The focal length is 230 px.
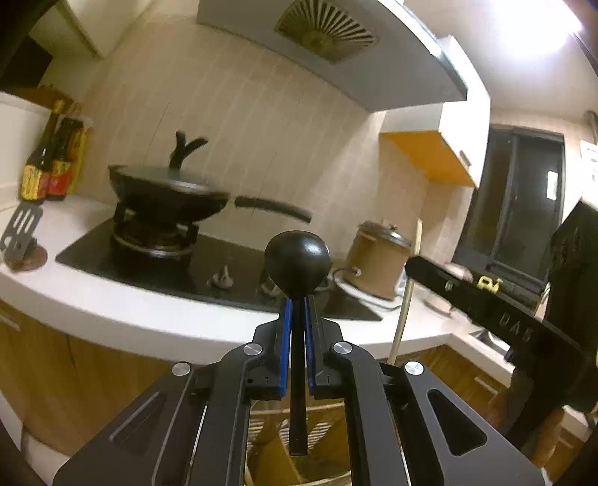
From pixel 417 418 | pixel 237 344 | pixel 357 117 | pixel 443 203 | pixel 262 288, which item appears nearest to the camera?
pixel 417 418

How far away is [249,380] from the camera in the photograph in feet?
0.222

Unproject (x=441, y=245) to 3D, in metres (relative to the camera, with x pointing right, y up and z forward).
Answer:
(0.840, 0.013, 1.163)

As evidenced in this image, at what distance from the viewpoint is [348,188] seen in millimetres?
1001

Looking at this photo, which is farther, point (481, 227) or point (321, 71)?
point (481, 227)

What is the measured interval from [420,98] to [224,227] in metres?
0.899

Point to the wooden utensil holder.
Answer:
[276, 440]

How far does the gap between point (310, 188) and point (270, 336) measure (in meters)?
0.877

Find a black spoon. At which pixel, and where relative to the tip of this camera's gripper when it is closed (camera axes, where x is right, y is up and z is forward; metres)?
(298, 261), offset (0.000, 0.027, -0.006)

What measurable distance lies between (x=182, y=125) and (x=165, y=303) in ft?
2.095

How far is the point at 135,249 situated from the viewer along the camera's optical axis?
1.244ft

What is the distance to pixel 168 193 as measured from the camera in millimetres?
358

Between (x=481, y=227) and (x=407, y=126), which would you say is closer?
(x=407, y=126)

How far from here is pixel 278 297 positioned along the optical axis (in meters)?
0.458

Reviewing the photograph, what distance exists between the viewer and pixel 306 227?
0.967 metres

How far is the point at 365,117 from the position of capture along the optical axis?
921 millimetres

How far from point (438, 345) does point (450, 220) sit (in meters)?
0.820

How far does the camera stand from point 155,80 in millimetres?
523

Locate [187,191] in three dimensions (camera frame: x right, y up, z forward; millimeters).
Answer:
(-200, 100, 370)
